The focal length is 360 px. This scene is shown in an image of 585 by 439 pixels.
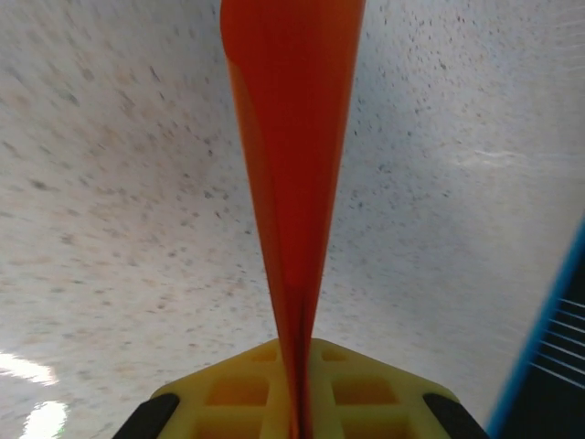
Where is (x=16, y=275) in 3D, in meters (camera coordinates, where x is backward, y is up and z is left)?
(-0.143, -0.021, 0.112)

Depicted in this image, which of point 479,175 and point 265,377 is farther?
point 479,175

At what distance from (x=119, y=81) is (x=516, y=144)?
0.37 meters

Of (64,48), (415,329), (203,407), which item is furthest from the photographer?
(415,329)

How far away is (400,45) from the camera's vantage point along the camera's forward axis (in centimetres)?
24.1

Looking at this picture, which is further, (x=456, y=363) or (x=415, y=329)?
(x=456, y=363)

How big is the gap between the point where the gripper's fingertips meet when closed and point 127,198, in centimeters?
11.3

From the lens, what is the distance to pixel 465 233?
0.34m

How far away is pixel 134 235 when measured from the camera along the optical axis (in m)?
0.17

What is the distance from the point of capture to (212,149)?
0.590ft

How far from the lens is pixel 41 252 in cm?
14.6

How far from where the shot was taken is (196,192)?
179 mm

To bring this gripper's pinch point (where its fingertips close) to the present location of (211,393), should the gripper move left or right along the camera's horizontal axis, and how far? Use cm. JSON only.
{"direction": "left", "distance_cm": 1.7}

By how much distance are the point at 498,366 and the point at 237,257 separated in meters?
0.41

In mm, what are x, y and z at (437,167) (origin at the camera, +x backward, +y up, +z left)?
(-291, 45, -117)

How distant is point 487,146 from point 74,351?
0.35m

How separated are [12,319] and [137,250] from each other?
0.06 m

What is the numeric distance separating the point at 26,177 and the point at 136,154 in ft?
0.14

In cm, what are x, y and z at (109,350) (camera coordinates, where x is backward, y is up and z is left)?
(-16.9, -6.1, 8.8)

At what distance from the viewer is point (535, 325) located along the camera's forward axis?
0.50m

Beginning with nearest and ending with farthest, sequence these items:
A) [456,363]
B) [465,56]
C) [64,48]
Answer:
[64,48] < [465,56] < [456,363]

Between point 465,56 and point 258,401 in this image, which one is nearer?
point 258,401

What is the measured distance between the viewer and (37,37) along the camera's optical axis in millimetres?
133

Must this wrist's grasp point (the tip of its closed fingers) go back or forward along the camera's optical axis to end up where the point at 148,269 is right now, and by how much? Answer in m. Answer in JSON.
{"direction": "forward", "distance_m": 0.080}

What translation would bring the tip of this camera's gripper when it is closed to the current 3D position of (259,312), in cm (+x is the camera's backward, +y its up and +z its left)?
(-12.3, -1.9, 2.2)

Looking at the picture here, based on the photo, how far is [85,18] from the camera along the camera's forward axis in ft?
0.46

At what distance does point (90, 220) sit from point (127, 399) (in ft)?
0.31
